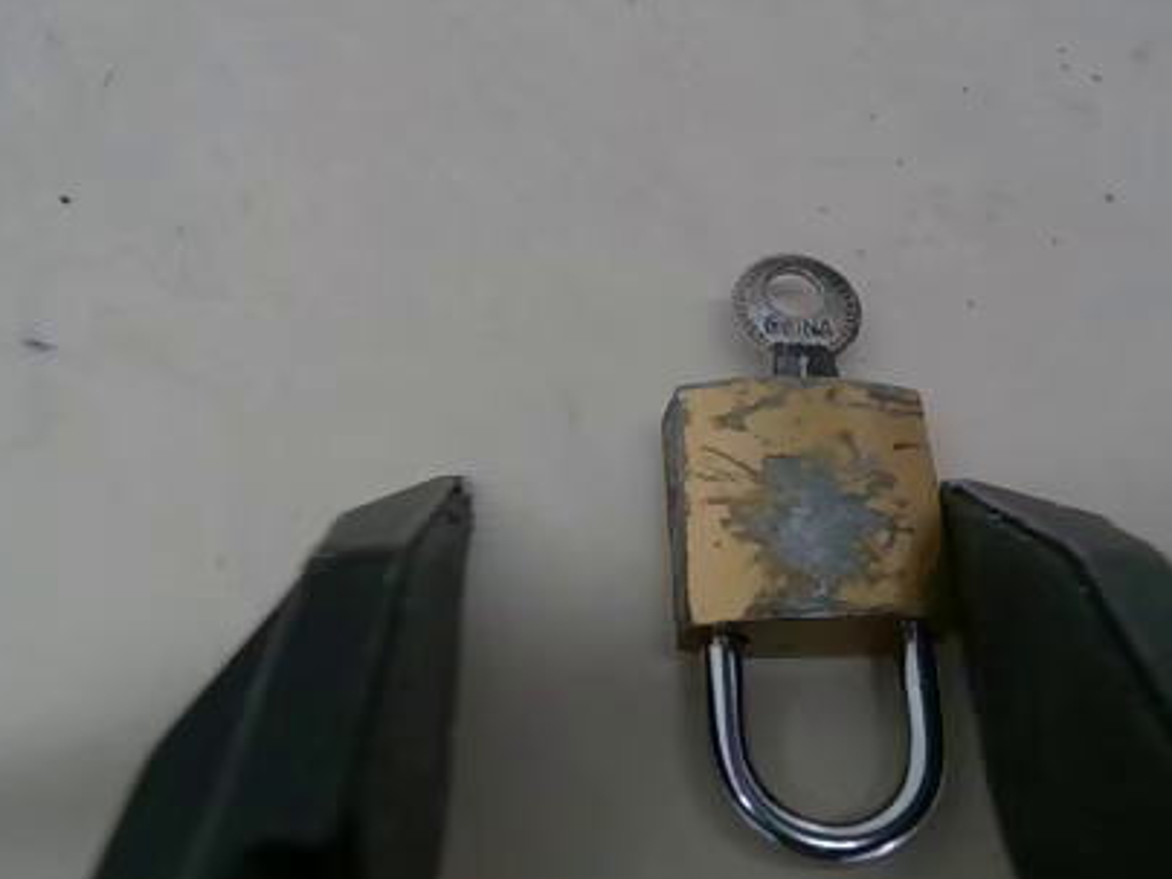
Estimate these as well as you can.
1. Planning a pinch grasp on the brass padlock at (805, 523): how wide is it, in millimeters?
The brass padlock at (805, 523): about 22 millimeters.
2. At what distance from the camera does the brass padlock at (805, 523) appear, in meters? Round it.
Close to 0.09 meters.
